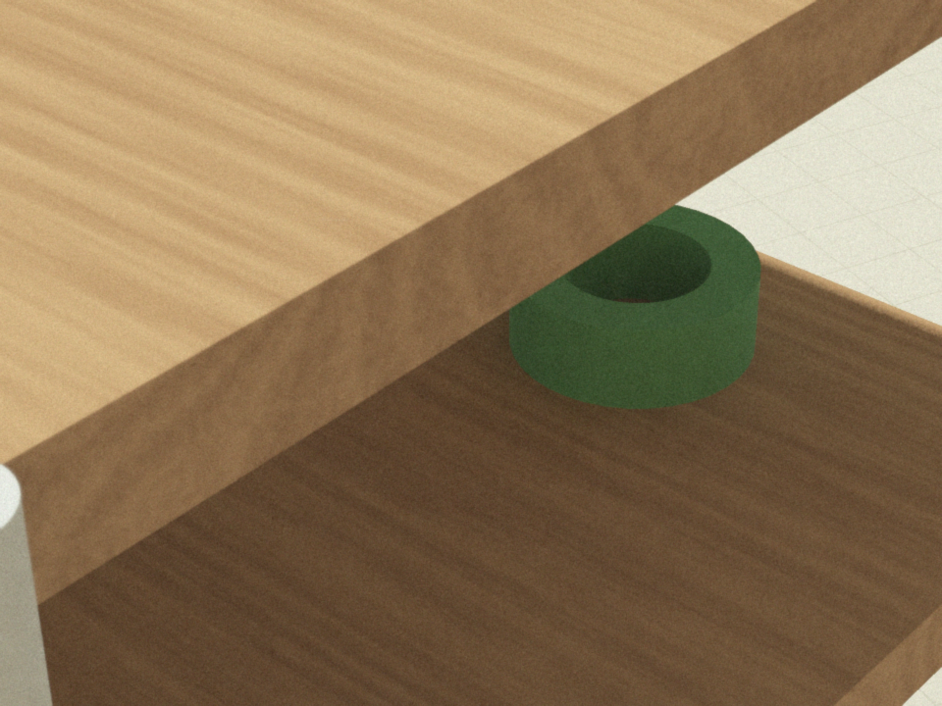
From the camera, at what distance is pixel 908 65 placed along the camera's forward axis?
3.037 feet

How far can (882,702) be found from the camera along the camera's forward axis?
0.39m

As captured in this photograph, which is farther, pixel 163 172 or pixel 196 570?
pixel 196 570

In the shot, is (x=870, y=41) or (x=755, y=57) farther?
(x=870, y=41)

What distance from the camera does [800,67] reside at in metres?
0.28

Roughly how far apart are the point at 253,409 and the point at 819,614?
0.19 metres

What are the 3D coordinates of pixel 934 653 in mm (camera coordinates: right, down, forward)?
(85, 55, 400)

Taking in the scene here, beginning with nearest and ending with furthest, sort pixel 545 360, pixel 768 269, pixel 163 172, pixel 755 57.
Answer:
pixel 163 172 < pixel 755 57 < pixel 545 360 < pixel 768 269

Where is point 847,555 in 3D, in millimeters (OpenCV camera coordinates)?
(70, 38, 406)

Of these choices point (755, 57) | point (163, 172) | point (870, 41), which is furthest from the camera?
point (870, 41)

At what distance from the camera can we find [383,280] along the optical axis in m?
0.23

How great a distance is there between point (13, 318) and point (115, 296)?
0.01 m

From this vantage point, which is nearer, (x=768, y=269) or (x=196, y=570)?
(x=196, y=570)

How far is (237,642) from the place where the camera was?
38.7 cm

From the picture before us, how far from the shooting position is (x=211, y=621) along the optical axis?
39.1 cm

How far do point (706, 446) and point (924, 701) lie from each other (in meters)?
0.20

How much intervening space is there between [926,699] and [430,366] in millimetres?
216

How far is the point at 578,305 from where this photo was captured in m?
0.44

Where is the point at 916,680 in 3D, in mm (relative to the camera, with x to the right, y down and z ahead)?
(81, 60, 399)

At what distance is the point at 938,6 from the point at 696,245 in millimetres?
161

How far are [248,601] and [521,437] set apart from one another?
7.1 cm

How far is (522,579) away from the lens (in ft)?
1.31

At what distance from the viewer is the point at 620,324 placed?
437 mm
